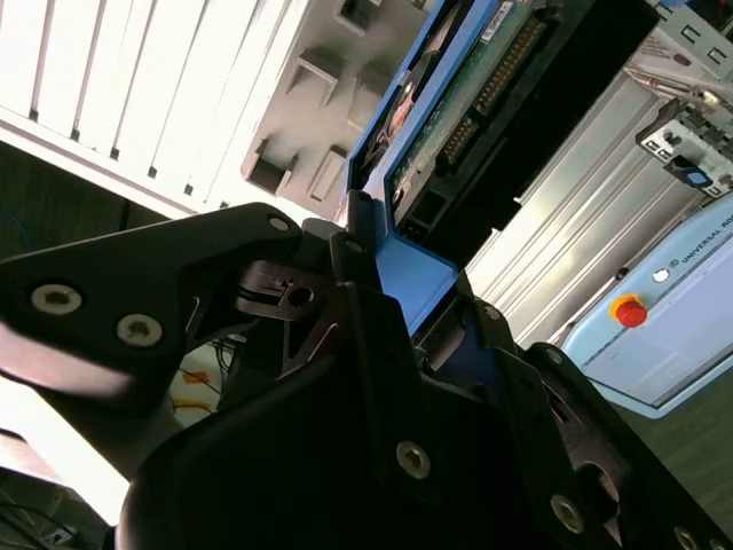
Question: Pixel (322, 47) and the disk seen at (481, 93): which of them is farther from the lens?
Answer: I'd go with pixel (322, 47).

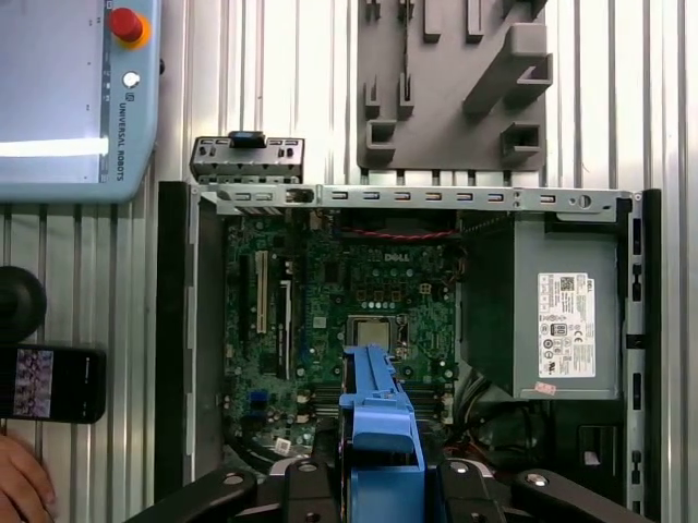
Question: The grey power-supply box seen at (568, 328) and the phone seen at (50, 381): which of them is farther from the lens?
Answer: I'd go with the phone.

